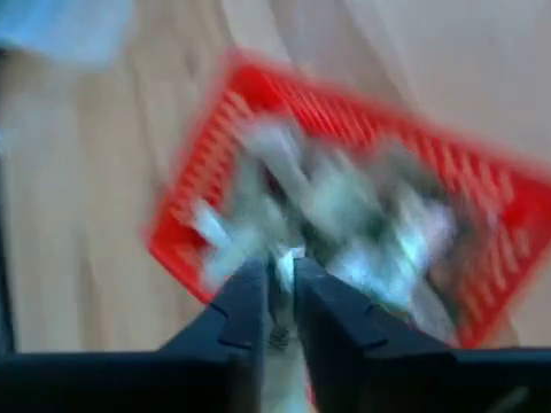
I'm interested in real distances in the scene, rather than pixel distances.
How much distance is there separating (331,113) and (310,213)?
0.05 meters

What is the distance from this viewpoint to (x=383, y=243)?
0.16 meters

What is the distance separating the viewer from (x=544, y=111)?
0.17 metres

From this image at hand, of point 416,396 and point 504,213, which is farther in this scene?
point 504,213

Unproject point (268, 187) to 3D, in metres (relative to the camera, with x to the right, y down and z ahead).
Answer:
(-0.004, -0.010, 0.193)

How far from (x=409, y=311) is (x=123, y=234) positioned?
227mm

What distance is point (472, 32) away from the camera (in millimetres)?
188

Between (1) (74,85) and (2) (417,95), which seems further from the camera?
(1) (74,85)

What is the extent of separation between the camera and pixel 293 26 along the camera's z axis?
0.24 meters

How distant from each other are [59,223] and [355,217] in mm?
296

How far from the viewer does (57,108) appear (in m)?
0.36

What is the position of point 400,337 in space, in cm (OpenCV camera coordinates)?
(2.0, 2.2, 6.3)

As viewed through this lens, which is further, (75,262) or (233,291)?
(75,262)

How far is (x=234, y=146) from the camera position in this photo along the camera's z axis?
20.4 centimetres

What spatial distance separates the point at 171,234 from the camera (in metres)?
0.20

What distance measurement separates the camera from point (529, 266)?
0.416ft

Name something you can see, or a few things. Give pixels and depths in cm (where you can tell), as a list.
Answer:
- basket [357,230]: 16.7 cm
- single pale sachet [286,273]

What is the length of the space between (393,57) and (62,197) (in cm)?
30.8
